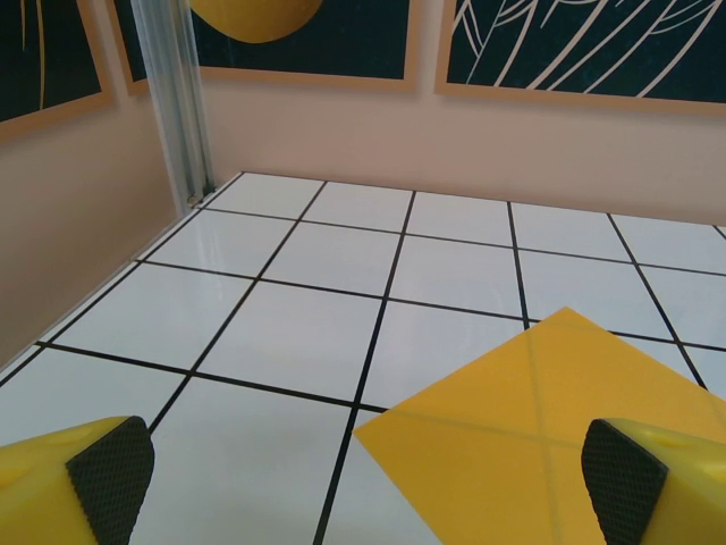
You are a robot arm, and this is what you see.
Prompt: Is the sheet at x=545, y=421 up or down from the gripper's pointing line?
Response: down

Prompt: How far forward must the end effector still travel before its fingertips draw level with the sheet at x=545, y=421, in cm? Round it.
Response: 11

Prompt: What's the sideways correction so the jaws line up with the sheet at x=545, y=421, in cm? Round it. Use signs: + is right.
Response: 10

